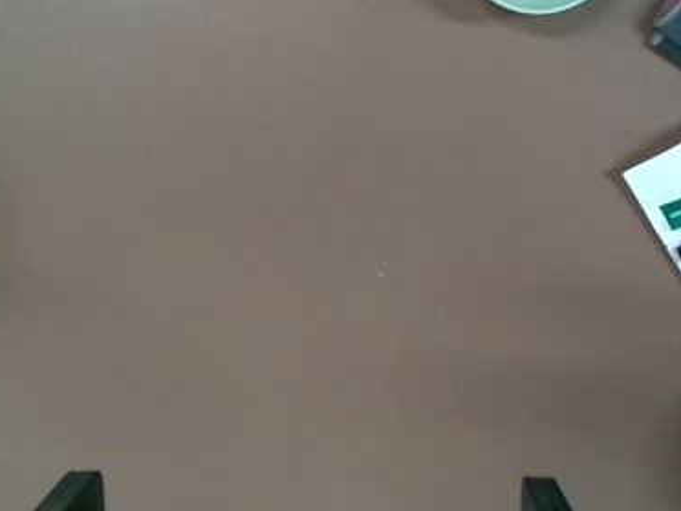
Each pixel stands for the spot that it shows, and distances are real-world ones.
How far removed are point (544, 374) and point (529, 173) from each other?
0.569 feet

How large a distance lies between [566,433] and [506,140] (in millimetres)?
261

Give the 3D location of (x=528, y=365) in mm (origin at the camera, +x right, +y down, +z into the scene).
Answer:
(160, 93, 600)

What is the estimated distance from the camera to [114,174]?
0.580 meters

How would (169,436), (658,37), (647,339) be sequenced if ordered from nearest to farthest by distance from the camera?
(658,37) < (647,339) < (169,436)

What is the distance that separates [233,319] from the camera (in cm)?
60.4

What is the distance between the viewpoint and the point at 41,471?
25.45 inches

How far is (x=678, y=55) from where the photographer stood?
1.732ft

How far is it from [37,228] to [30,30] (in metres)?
0.159

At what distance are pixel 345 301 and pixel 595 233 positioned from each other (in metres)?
0.213

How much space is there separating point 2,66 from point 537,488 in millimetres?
558

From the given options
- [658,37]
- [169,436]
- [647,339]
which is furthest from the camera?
[169,436]

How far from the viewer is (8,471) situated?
0.648 metres

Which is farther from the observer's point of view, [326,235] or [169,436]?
[169,436]

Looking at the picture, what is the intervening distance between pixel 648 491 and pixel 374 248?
0.329 meters

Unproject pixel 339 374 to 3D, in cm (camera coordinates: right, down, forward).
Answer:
(0.0, 10.2, 61.1)

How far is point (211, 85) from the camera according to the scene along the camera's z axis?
0.560m

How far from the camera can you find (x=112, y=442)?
63.6 centimetres

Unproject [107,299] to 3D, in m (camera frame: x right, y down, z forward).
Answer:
(-0.196, 0.037, 0.606)

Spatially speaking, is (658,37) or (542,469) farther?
(542,469)

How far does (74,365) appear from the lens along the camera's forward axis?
0.621 metres

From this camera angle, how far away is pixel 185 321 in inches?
23.88
